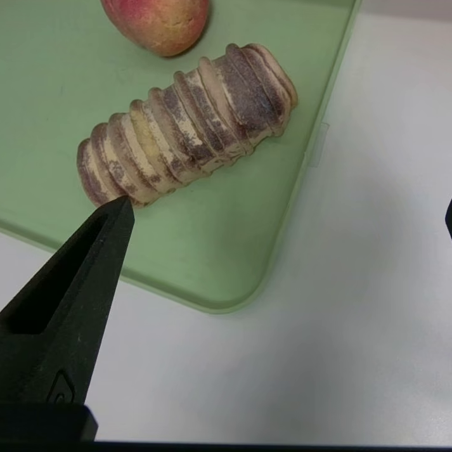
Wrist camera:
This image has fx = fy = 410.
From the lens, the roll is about 25.1cm away.
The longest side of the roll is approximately 14.9cm.
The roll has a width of 6.4cm.
